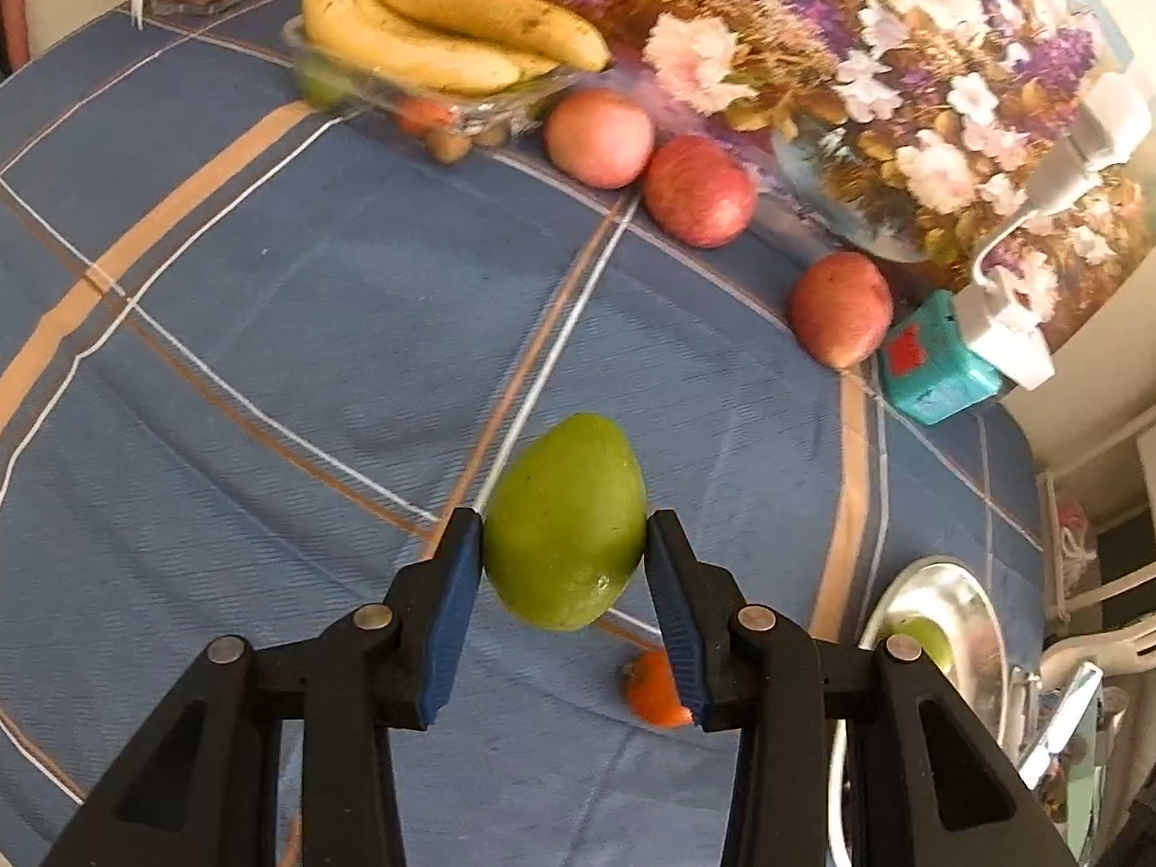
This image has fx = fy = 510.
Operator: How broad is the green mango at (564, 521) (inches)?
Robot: about 1.4 inches
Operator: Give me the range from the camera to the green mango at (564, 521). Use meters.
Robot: about 0.102 meters
